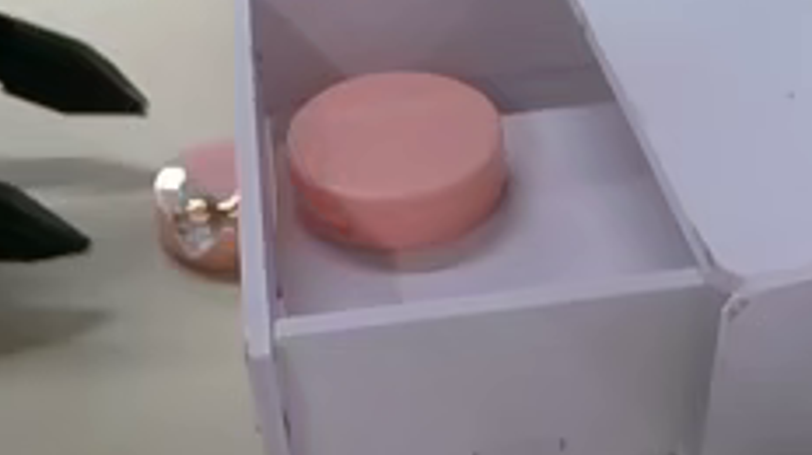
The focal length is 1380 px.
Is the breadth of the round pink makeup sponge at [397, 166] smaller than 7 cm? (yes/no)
Yes.

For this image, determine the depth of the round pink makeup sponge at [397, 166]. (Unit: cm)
33.0

